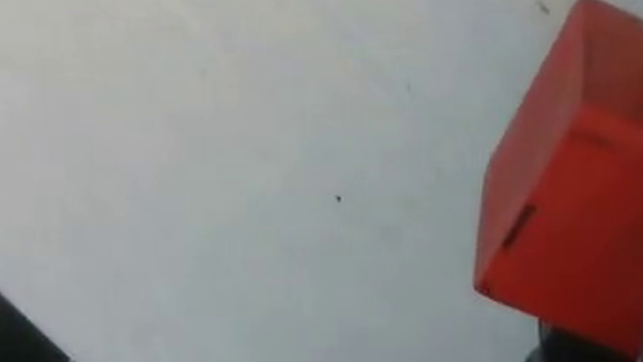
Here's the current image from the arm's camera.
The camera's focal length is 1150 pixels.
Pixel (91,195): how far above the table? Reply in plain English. Its height is 0.000 metres.
